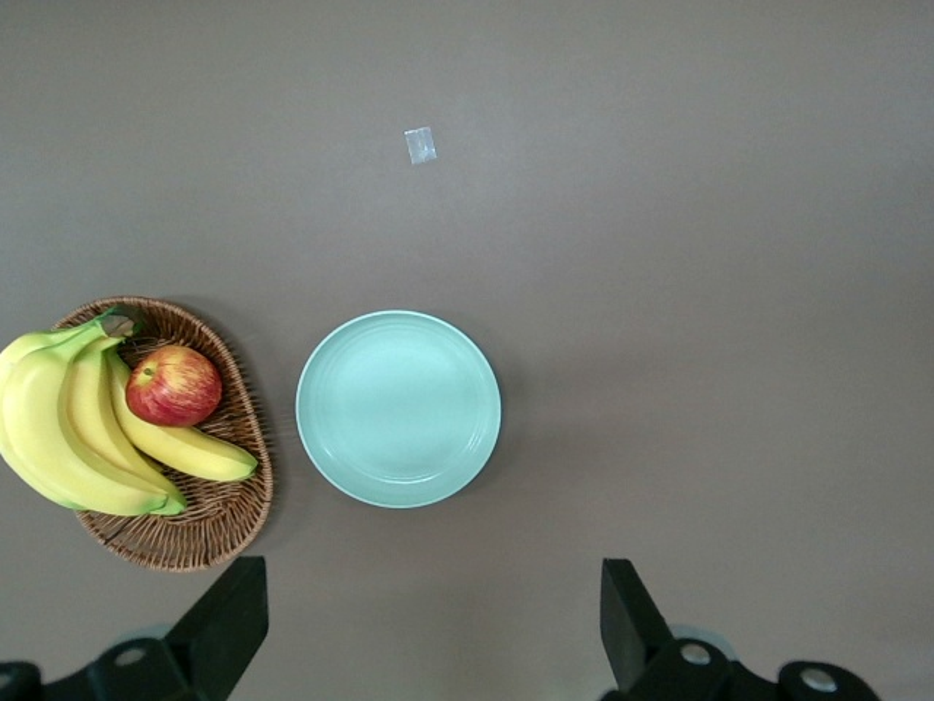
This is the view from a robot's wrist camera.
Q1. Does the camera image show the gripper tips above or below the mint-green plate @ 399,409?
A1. below

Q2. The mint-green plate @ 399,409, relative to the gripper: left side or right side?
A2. left

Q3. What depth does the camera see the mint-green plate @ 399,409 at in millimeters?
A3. 565 millimeters

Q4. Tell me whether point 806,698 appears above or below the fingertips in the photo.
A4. below

